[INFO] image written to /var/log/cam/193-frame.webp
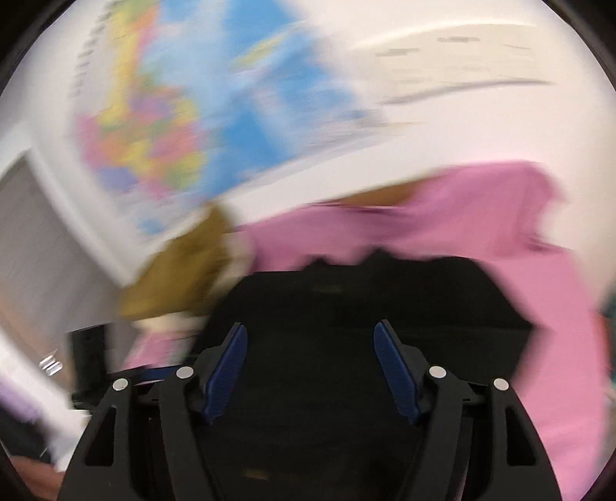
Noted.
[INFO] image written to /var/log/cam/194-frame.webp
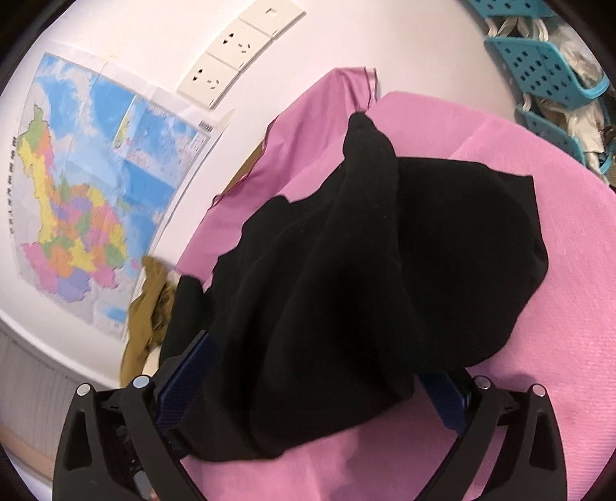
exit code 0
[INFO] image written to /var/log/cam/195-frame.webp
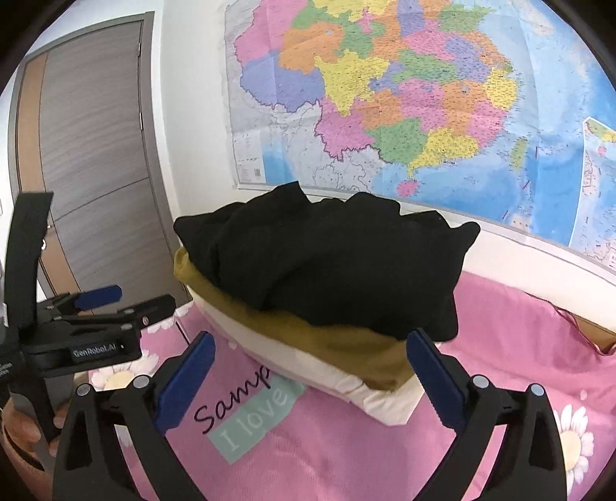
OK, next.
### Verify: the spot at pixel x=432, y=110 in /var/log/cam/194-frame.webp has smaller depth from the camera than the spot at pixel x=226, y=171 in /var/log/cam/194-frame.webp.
yes

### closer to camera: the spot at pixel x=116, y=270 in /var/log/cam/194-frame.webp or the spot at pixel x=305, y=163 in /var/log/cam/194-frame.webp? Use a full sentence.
Checking the spot at pixel x=116, y=270 in /var/log/cam/194-frame.webp against the spot at pixel x=305, y=163 in /var/log/cam/194-frame.webp, the one with less depth is the spot at pixel x=305, y=163 in /var/log/cam/194-frame.webp.

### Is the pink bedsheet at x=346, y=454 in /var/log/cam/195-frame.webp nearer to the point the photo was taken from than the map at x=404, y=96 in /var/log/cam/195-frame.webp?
yes

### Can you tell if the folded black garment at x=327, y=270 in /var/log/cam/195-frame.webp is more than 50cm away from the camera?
no

